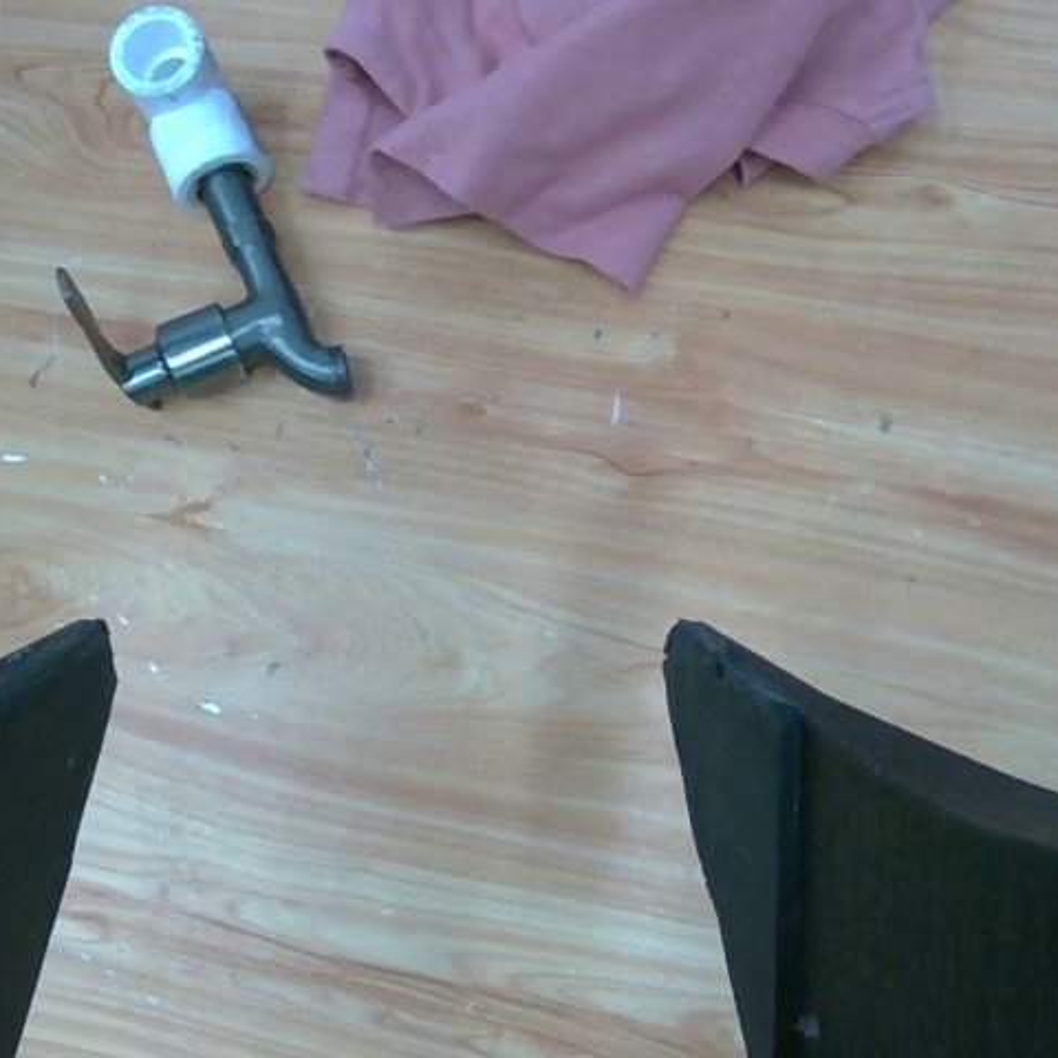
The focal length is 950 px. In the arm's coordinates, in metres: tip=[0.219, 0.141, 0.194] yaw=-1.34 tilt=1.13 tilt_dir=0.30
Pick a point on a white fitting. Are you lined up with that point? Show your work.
White fitting: at (164, 67)
Spot straight below the gripper: (478, 715)
Offset right in the picture ~ -0.104 m
Offset up in the picture ~ 0.222 m
Picture right, in the arm's axes = (cos(yaw), sin(yaw)) = (cos(-1.34), sin(-1.34)) = (0.229, -0.973)
Picture up, in the arm's axes = (-sin(yaw), cos(yaw)) = (0.973, 0.229)
Move = offset right * picture right + offset up * picture up = -0.104 * (0.229, -0.973) + 0.222 * (0.973, 0.229) = (0.192, 0.152) m
Goal = tip + move = (0.219, 0.141) + (0.192, 0.152) = (0.411, 0.293) m
Length of the move = sqrt(0.192**2 + 0.152**2) = 0.245 m
Lined up (within 0.02 m)? 0.245 >= 0.02, so no
